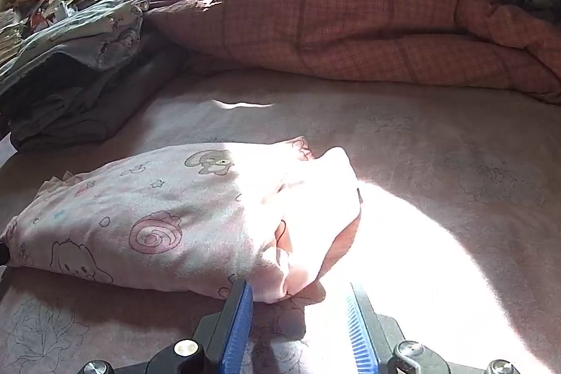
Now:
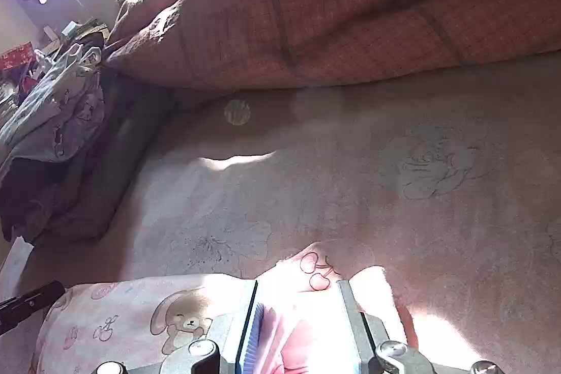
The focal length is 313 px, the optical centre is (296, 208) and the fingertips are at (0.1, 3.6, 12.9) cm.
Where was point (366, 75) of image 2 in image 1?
[348, 74]
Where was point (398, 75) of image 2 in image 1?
[369, 80]
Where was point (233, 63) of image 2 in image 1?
[258, 42]
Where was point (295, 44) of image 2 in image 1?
[306, 42]
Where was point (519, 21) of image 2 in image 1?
[461, 62]
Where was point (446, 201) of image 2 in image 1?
[384, 134]
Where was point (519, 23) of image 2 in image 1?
[461, 63]
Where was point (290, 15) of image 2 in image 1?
[309, 22]
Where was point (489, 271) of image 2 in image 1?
[404, 165]
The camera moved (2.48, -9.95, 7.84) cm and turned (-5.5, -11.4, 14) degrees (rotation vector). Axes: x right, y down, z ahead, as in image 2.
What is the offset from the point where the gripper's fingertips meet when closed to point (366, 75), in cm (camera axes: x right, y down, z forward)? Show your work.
In image 1: (348, 74)
Lens distortion: too large to triangulate
Estimated depth ≈ 23.0 cm
Right of the camera ≈ 5.6 cm
Down from the camera ≈ -10.6 cm
Offset = (right, down, depth) - fingertips = (5.6, -10.6, 23.0) - (0.1, 3.6, 12.9) = (5.5, -14.2, 10.1) cm
Between the fingers? no
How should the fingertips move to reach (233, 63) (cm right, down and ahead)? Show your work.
In image 1: (258, 42)
Lens distortion: too large to triangulate
Estimated depth ≈ 26.6 cm
Right of the camera ≈ -5.9 cm
Down from the camera ≈ -13.5 cm
Offset = (right, down, depth) - fingertips = (-5.9, -13.5, 26.6) - (0.1, 3.6, 12.9) = (-6.0, -17.1, 13.7) cm
Between the fingers? no
